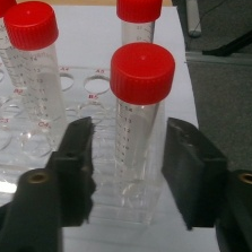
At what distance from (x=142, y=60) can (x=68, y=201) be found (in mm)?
51

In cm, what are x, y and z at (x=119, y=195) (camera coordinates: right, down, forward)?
(-0.5, 5.1, 17.9)

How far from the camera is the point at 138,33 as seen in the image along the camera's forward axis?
0.388 ft

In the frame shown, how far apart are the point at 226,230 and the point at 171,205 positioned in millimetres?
111

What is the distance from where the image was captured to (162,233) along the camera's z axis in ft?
0.56

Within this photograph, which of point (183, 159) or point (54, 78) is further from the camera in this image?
point (54, 78)

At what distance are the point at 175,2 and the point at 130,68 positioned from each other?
1746 mm

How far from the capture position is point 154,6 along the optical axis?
109 millimetres

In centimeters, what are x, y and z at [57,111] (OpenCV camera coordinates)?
(-3.8, -0.8, 13.3)

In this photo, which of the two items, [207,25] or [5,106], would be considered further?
[207,25]

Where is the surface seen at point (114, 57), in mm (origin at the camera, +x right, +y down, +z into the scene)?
(-4, -23, 80)

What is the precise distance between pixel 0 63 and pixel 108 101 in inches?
3.34

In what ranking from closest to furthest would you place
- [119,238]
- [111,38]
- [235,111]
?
[119,238], [111,38], [235,111]

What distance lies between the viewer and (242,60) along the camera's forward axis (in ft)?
4.13

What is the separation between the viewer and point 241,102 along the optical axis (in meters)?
1.10

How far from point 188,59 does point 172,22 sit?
0.99 m

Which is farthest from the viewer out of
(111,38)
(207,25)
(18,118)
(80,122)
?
(207,25)

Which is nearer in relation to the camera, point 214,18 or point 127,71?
point 127,71

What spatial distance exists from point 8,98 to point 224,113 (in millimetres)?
1033

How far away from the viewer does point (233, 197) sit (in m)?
0.07

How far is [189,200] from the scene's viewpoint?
0.08 meters

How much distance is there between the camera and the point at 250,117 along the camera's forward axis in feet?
3.46

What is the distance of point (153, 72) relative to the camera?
76 mm
